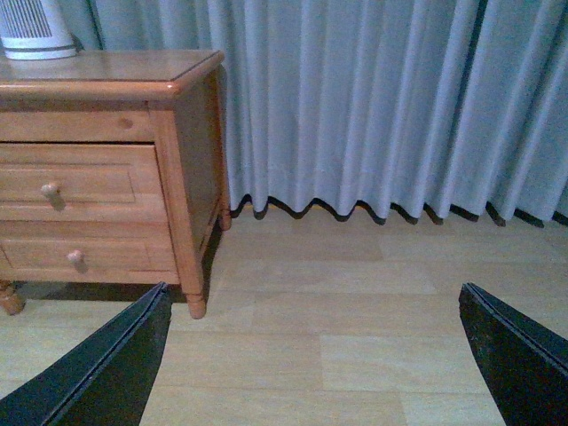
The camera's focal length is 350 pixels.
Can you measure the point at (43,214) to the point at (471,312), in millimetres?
The real-world distance between the point at (43,214) and the point at (471,312) is approximately 719 mm.
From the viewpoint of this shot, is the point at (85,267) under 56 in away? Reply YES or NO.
YES
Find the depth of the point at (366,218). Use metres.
The camera sees the point at (366,218) at a depth of 1.161 m.
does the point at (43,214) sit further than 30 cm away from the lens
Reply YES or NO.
YES
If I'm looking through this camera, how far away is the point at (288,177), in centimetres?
From the lens, the point at (288,177) is about 109.4 cm away.
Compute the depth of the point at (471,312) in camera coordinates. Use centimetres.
The camera sees the point at (471,312) at a depth of 9.5 cm.
